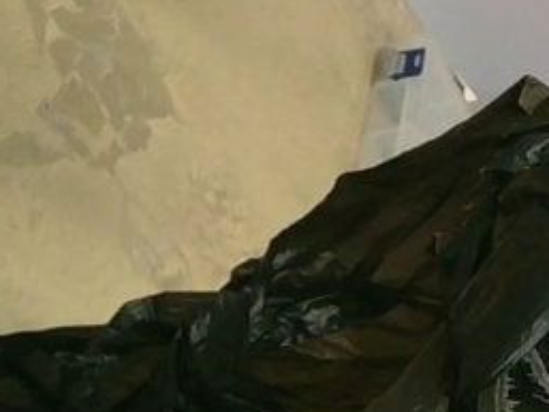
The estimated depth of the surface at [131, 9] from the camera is 453 millimeters.
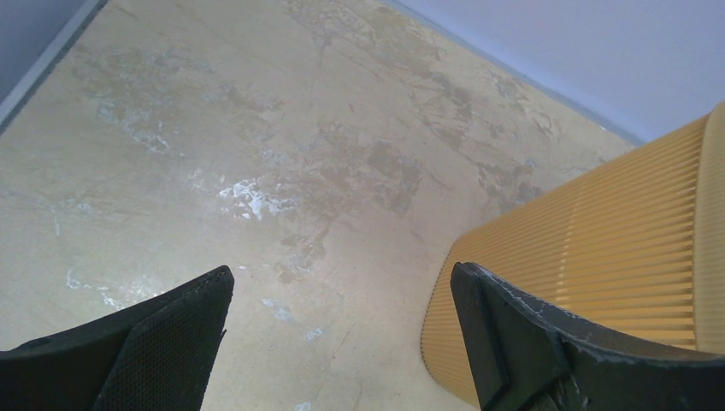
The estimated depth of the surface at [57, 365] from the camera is 61 millimeters.
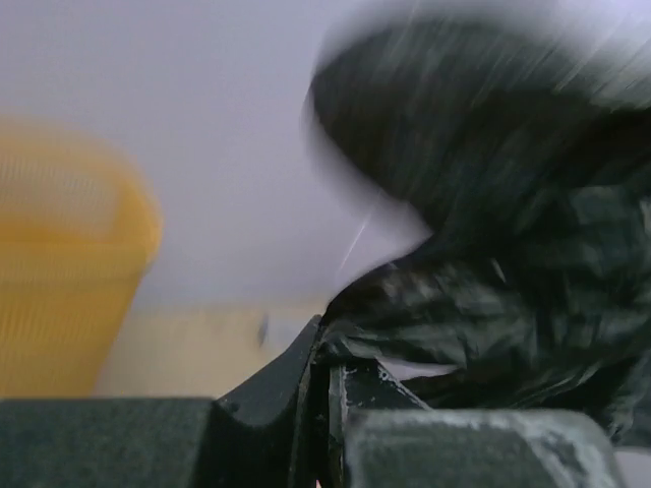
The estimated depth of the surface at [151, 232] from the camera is 445 millimeters.
